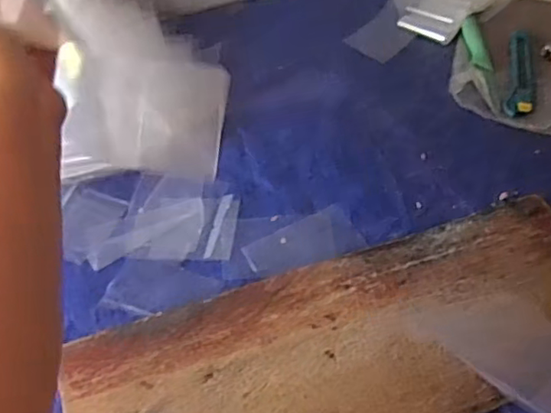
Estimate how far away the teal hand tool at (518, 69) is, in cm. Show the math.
Edges: (524, 32), (517, 118)
True size across the line of sight ≈ 10.3 cm
Size in the image = √((524 - 517)² + (118 - 32)²) = 86 px
Focal length ≈ 590 px
Depth = focal length · true size / size in the image = 590 · 10.3 / 86 = 70.7 cm
